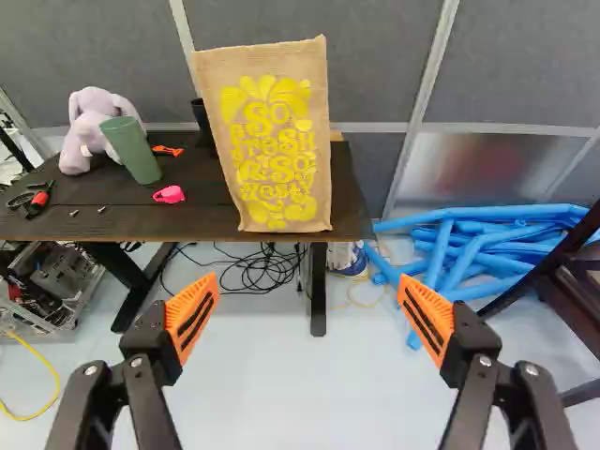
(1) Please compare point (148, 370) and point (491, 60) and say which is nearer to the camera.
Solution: point (148, 370)
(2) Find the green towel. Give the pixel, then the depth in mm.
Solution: I don't see the green towel anywhere in the frame.
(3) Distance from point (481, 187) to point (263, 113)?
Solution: 1276 millimetres
